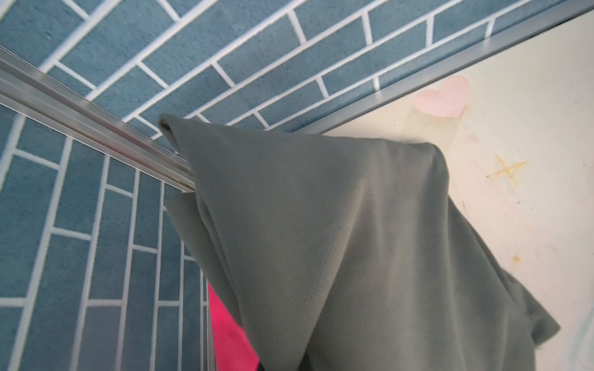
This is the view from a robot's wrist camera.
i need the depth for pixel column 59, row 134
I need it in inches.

Around 10 inches

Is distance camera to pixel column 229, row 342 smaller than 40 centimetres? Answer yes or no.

Yes

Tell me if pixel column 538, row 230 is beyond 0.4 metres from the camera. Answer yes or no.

No

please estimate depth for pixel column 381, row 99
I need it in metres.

Around 0.33 metres

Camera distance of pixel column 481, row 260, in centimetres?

Around 18 centimetres

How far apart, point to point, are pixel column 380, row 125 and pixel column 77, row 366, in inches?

Around 15 inches

